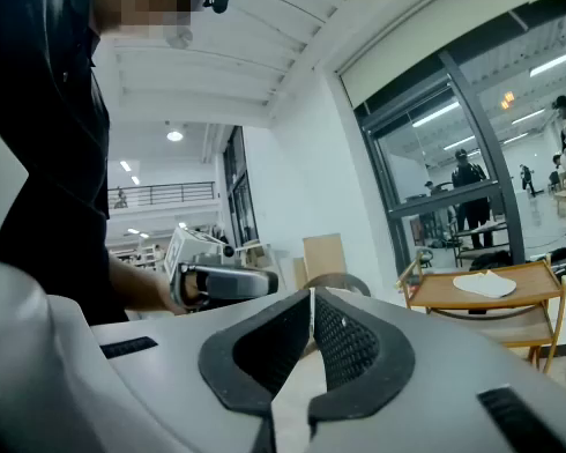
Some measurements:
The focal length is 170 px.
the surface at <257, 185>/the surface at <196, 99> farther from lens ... the surface at <257, 185>
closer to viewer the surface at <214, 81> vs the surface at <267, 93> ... the surface at <214, 81>
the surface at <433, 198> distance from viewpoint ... 0.95 m
